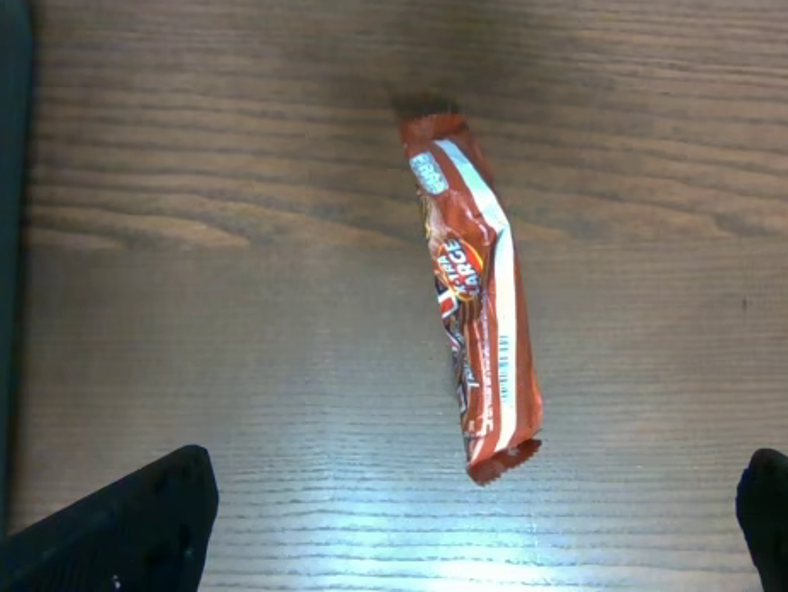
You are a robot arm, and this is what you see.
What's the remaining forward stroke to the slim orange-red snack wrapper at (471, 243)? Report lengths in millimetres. approximately 169 mm
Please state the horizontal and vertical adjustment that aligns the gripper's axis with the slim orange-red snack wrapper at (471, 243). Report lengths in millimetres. 1 mm left, 23 mm down
